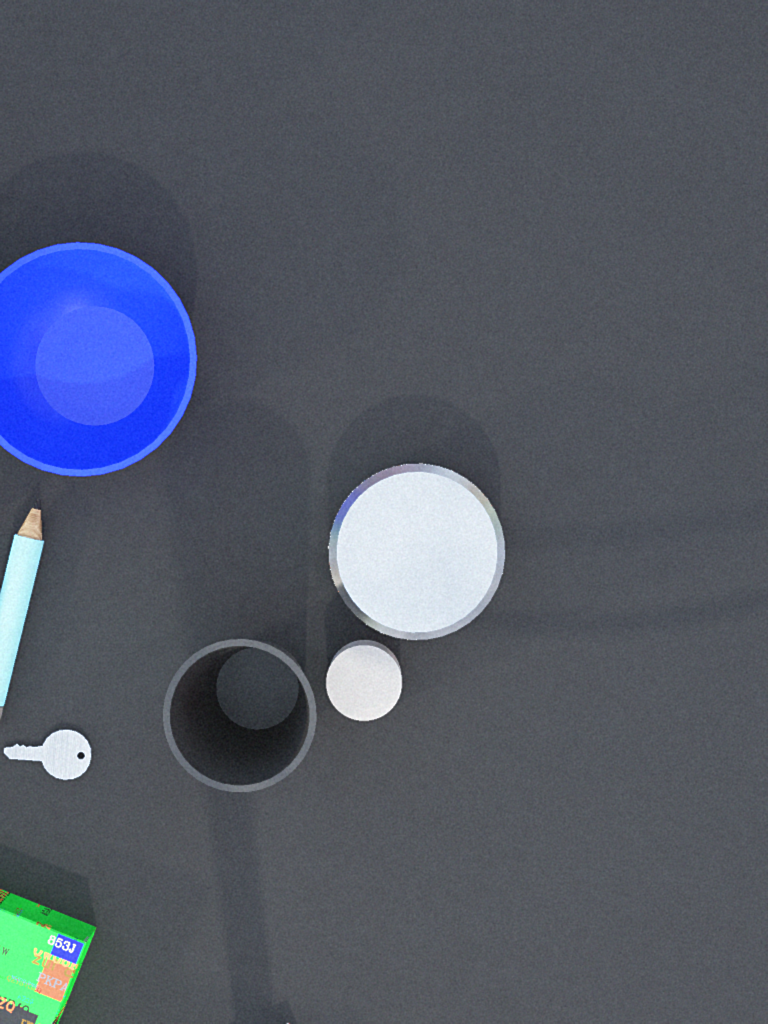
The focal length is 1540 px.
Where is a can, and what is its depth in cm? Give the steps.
Pixel: (416, 551)
Endpoints: (329, 552), (504, 552)
Size in pixels = 504 - 329 = 175 px
Physical size ≈ 8.4 cm
Distance from the camera = focal length · physical size / size in pixels = 1540 · 8.4 / 175 = 73.9 cm
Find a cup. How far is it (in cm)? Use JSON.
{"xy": [240, 715], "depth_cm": 77.2}
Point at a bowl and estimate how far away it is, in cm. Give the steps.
Pixel: (90, 359)
Endpoints: (98, 244), (98, 473)
Size in pixels = 473 - 244 = 229 px
Physical size ≈ 10.8 cm
Distance from the camera = focal length · physical size / size in pixels = 1540 · 10.8 / 229 = 72.6 cm
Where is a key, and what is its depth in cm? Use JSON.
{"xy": [57, 753], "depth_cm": 77.3}
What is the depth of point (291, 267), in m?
0.77
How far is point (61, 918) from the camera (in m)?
0.77
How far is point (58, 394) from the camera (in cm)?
77.0
